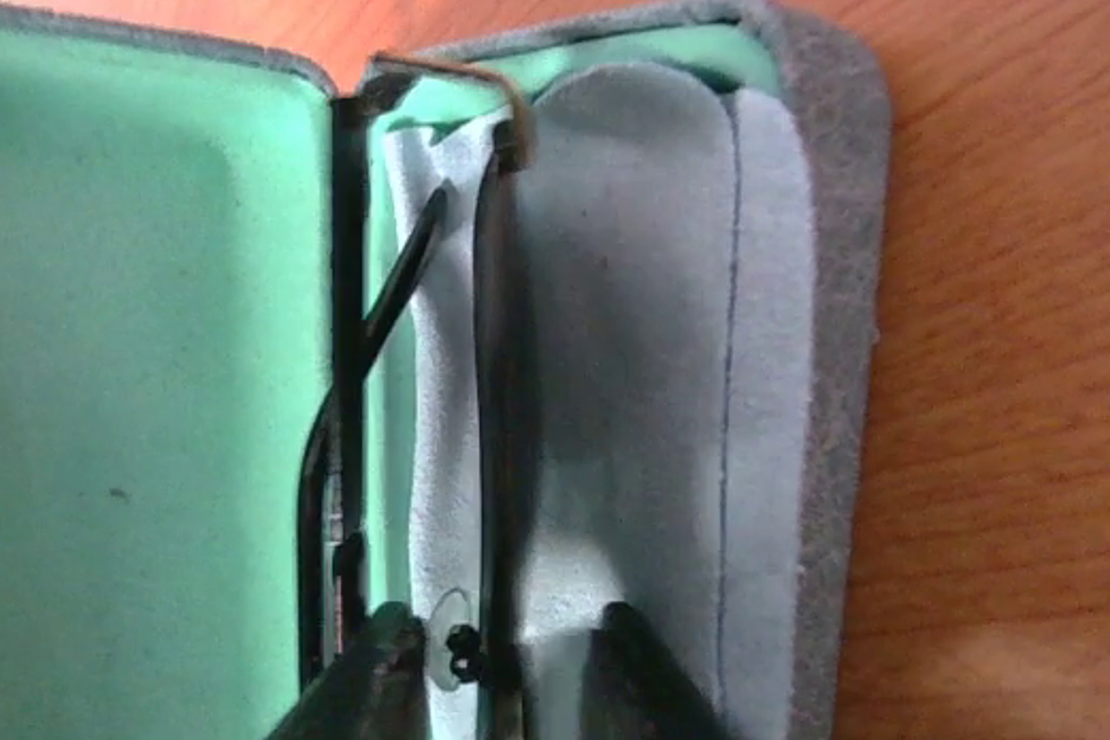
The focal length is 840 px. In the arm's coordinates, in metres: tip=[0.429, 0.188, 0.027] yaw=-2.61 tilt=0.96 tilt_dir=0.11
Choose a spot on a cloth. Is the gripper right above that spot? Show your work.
Cloth: at (646, 314)
Spot straight below the gripper: (508, 634)
Offset right in the image ≈ 0.017 m
Offset up in the image ≈ 0.037 m
Image right, in the arm's axes = (cos(yaw), sin(yaw)) = (cos(-2.61), sin(-2.61)) = (-0.862, -0.507)
Image up, in the arm's axes = (-sin(yaw), cos(yaw)) = (0.507, -0.862)
Move = offset right · image right + offset up · image up = 0.017 · (-0.862, -0.507) + 0.037 · (0.507, -0.862) = (0.004, -0.041) m
Target = tip + move = (0.429, 0.188) + (0.004, -0.041) = (0.433, 0.147) m
Distance to move = √(0.004² + (-0.041)²) = 0.041 m
Lined up (within 0.02 m)? 0.041 ≥ 0.02, so no
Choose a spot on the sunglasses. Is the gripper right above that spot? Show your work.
Sunglasses: at (493, 378)
Spot straight below the gripper: (508, 634)
Offset right in the image ≈ -0.002 m
Offset up in the image ≈ 0.029 m
Image right, in the arm's axes = (cos(yaw), sin(yaw)) = (cos(-2.61), sin(-2.61)) = (-0.862, -0.507)
Image up, in the arm's axes = (-sin(yaw), cos(yaw)) = (0.507, -0.862)
Move = offset right · image right + offset up · image up = -0.002 · (-0.862, -0.507) + 0.029 · (0.507, -0.862) = (0.016, -0.024) m
Target = tip + move = (0.429, 0.188) + (0.016, -0.024) = (0.445, 0.164) m
Distance to move = √(0.016² + (-0.024)²) = 0.029 m
Lined up (within 0.02 m)? 0.029 ≥ 0.02, so no
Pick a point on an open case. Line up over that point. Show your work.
Open case: at (73, 442)
Spot straight below the gripper: (508, 634)
Offset right in the image ≈ -0.033 m
Offset up in the image ≈ 0.021 m
Image right, in the arm's axes = (cos(yaw), sin(yaw)) = (cos(-2.61), sin(-2.61)) = (-0.862, -0.507)
Image up, in the arm's axes = (-sin(yaw), cos(yaw)) = (0.507, -0.862)
Move = offset right · image right + offset up · image up = -0.033 · (-0.862, -0.507) + 0.021 · (0.507, -0.862) = (0.039, -0.001) m
Target = tip + move = (0.429, 0.188) + (0.039, -0.001) = (0.468, 0.187) m
Distance to move = √(0.039² + (-0.001)²) = 0.039 m
Lined up before the move (within 0.02 m)? 0.039 ≥ 0.02, so no
